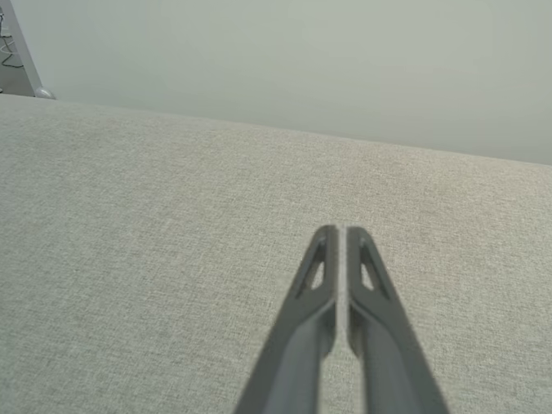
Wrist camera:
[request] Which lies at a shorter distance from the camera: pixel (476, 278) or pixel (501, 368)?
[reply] Of the two, pixel (476, 278) and pixel (501, 368), the one nearest the camera is pixel (501, 368).
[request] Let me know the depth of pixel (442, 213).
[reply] Looking through the camera, pixel (442, 213) is about 33.1 centimetres away.
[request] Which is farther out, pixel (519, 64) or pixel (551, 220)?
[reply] Between pixel (551, 220) and pixel (519, 64), the one that lies farther from the camera is pixel (519, 64).
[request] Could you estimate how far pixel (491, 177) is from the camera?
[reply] Seen from the camera, pixel (491, 177) lies at a depth of 38.5 centimetres.
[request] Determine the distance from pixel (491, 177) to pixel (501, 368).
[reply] The vector from pixel (491, 177) to pixel (501, 368) has a length of 22.4 centimetres.
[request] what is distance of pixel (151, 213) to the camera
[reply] The image puts pixel (151, 213) at a depth of 33.4 centimetres.
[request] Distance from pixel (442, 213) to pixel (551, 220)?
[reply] The real-world distance between pixel (551, 220) and pixel (442, 213) is approximately 9.9 centimetres.
